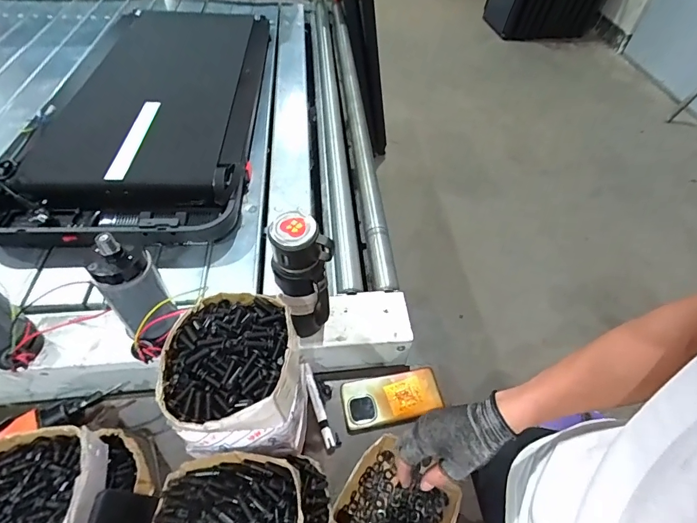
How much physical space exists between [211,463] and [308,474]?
0.431 feet

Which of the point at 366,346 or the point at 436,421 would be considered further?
the point at 366,346

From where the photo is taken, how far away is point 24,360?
60.5cm

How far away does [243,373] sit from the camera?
0.449 meters

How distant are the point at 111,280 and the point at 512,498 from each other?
0.583 metres

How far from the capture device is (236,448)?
49.8 cm

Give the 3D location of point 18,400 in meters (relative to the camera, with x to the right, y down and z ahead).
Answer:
(-0.564, 0.237, 0.712)

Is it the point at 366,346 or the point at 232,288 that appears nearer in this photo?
the point at 366,346

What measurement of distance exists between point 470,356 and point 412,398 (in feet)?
3.041

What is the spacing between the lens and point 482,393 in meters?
1.499

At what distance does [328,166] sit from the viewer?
3.317 ft

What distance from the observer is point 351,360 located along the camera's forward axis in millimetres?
731

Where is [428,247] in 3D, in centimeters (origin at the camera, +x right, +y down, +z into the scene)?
(43.8, -8.0, 215.1)

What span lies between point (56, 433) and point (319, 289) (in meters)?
0.377

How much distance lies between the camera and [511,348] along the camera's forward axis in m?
1.542

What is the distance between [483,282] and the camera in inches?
87.83

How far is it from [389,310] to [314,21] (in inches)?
52.46

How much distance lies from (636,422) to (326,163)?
2.745 feet

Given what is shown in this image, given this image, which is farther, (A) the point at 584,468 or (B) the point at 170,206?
(B) the point at 170,206

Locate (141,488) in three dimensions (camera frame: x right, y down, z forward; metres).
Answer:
(-0.268, 0.293, 0.539)

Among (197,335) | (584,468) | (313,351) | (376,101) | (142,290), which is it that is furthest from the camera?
(376,101)

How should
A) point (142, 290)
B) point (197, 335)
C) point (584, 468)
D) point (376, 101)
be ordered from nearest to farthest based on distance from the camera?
point (584, 468) < point (197, 335) < point (142, 290) < point (376, 101)

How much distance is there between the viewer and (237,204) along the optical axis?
0.810 m
